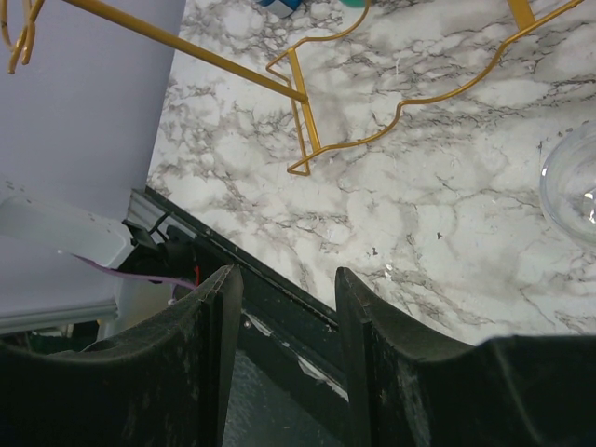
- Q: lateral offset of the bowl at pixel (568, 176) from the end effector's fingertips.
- Right 23.7 cm
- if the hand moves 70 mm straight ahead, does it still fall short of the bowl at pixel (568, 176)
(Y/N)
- Y
